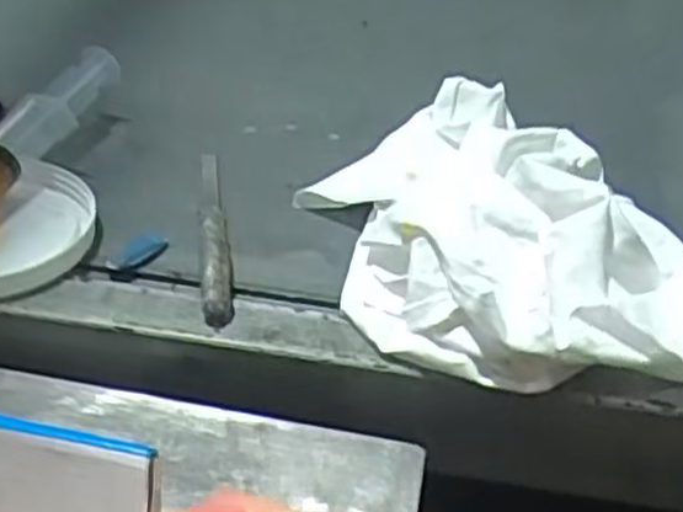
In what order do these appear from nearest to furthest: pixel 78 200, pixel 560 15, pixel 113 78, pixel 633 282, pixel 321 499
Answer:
pixel 321 499, pixel 633 282, pixel 78 200, pixel 113 78, pixel 560 15

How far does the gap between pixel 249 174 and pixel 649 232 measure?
1.174 feet

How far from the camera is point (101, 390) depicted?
0.510 meters

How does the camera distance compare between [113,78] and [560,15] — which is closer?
[113,78]

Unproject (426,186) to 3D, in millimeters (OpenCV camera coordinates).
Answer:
(53, -44, 574)

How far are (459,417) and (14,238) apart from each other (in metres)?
0.302

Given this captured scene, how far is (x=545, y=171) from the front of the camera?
552 mm

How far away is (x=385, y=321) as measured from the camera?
1.686 feet

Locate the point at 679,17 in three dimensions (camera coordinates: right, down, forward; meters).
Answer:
(0.324, -0.228, 0.869)

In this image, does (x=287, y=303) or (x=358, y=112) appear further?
(x=358, y=112)

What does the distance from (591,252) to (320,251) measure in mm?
179

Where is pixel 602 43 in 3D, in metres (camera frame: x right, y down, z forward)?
(0.239, -0.194, 0.833)

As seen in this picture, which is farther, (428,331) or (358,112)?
(358,112)

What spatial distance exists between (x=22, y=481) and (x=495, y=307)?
0.238 metres

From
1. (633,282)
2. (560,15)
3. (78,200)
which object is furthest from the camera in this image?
(560,15)

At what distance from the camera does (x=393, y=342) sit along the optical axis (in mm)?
502

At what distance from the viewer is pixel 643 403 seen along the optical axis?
19.59 inches

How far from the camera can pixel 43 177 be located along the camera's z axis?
0.618 m

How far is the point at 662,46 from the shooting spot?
0.878 m

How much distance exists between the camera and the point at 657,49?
34.74 inches

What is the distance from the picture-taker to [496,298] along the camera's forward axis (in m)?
0.470

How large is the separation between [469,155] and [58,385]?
289 mm
